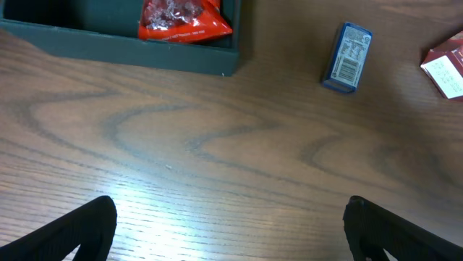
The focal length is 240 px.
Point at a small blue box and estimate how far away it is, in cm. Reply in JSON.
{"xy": [349, 56], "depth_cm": 27.7}
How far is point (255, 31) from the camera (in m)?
0.292
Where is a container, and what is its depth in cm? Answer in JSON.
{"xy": [109, 39], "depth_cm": 20.0}
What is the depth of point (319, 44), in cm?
29.9
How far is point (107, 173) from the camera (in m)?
0.264
